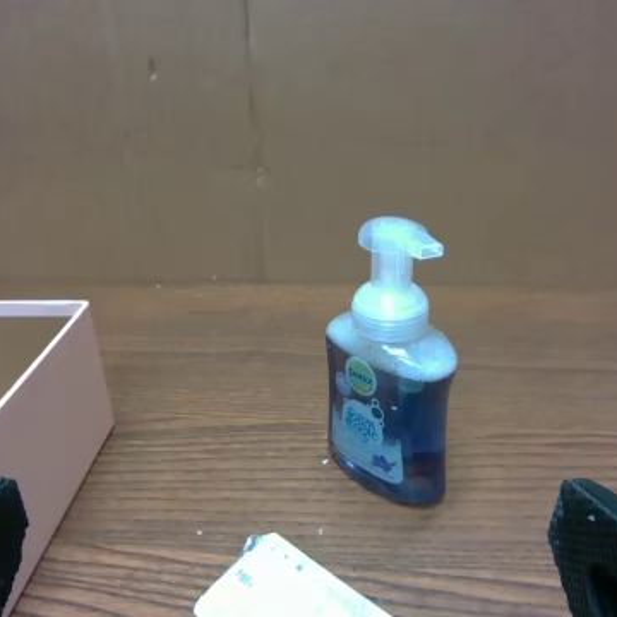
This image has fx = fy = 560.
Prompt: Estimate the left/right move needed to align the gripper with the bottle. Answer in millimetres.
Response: right: 59 mm

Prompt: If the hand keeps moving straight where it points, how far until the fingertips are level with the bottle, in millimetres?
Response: 195 mm

